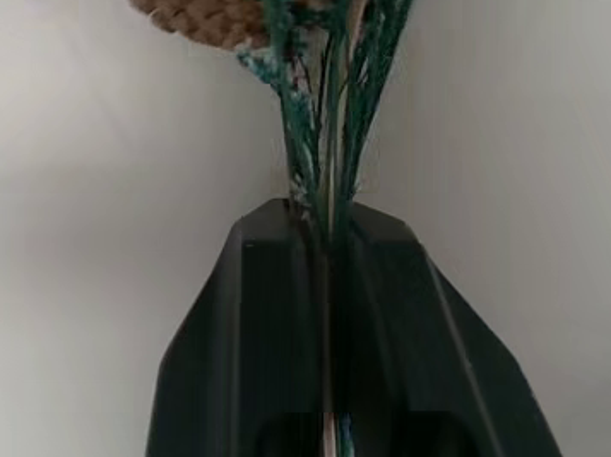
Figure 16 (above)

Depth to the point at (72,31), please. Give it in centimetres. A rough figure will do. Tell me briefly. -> Estimated at 11 centimeters.
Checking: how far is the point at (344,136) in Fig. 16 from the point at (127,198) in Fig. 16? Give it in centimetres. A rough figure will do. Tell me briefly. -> Approximately 4 centimeters.
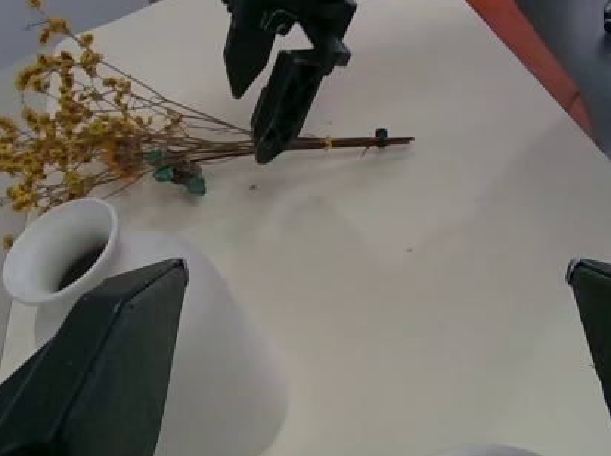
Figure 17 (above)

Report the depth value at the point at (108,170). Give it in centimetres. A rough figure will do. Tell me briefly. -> Estimated at 46 centimeters.
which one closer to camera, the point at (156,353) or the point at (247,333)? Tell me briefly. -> Going with the point at (156,353).
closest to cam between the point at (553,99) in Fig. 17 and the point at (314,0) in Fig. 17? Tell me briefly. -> Should be the point at (314,0) in Fig. 17.
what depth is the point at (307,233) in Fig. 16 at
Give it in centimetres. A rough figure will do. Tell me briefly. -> Estimated at 9 centimeters.
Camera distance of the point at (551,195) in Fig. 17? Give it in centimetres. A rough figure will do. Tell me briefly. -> 32 centimeters, roughly.
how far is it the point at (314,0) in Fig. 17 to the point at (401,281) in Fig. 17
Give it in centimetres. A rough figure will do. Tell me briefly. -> About 16 centimeters, straight-line.
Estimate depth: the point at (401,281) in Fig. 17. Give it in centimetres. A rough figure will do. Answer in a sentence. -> The camera is 32 centimeters from the point at (401,281) in Fig. 17.
